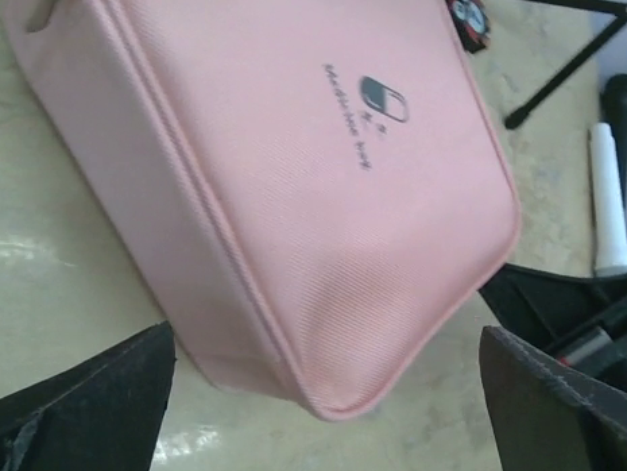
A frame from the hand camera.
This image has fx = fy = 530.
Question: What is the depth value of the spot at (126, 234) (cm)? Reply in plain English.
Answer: 26.2 cm from the camera.

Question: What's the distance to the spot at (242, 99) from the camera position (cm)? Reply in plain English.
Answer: About 21.7 cm.

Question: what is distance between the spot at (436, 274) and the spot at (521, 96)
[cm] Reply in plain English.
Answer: Estimated: 39.5 cm.

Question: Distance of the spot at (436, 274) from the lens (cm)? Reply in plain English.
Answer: Its depth is about 28.3 cm.

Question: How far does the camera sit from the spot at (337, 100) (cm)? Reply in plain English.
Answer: Approximately 24.9 cm.

